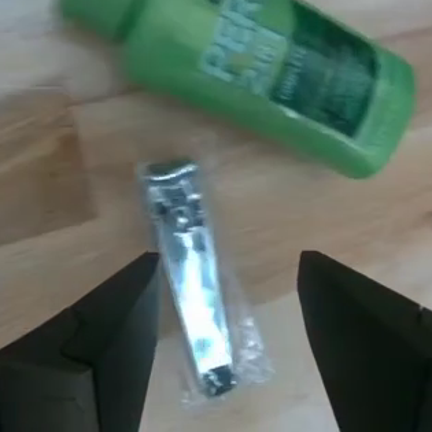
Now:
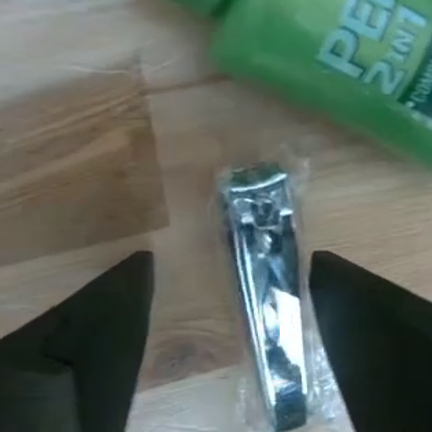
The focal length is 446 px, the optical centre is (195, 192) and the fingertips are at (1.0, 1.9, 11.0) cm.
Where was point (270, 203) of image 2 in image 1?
[180, 188]
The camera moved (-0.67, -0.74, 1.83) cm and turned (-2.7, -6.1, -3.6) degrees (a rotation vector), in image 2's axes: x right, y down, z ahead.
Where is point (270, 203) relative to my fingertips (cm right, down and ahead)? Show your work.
Match in image 1: (180, 188)
Lens distortion: small
Without the rotation = (180, 188) rotated by (2.7, 6.1, 3.6) degrees = (228, 167)
Disparity in x = 228 - 270 = -42 px
Pixels from centre = 228 - 195 = 33 px
Depth = (focal length × move right - pixels from centre × move ahead) / disparity = (446 × (-0.67) - 33 × 1.83) / (-42) = (-298.82 - 60.39) / (-42) = -359.21 / (-42) = 8.6 cm
Right of the camera = (x - centre x) × depth / focal length = (270 - 195) × 8.6 / 446 = 1.4 cm
Down from the camera = (y - centre y) × depth / focal length = (203 - 192) × 8.6 / 446 = 0.2 cm
Offset = (right, down, depth) - fingertips = (1.4, 0.2, 8.6) - (1.0, 1.9, 11.0) = (0.4, -1.7, -2.4) cm
Between the fingers? no
